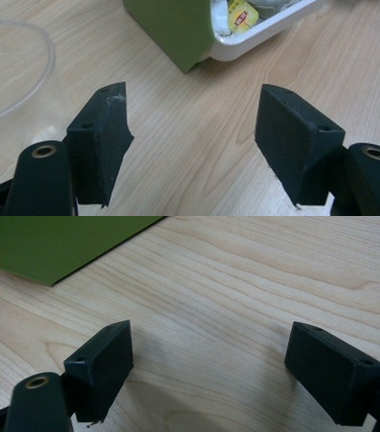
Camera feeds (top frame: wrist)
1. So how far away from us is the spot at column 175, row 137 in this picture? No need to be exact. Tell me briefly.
Looks like 211 millimeters.
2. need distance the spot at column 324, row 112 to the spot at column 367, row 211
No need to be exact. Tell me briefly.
Best guess: 190 millimeters.
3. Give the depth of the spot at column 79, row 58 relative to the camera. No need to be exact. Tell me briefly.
Roughly 249 millimeters.
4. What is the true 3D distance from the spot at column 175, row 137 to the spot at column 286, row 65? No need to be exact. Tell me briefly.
About 131 millimeters.
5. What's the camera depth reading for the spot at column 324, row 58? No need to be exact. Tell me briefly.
I'd say 265 millimeters.
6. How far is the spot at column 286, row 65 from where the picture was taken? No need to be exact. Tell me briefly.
That's 258 millimeters.
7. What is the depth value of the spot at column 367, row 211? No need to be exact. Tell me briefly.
The depth is 59 millimeters.
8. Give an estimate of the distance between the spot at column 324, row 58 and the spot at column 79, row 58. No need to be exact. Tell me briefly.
Straight line: 242 millimeters.
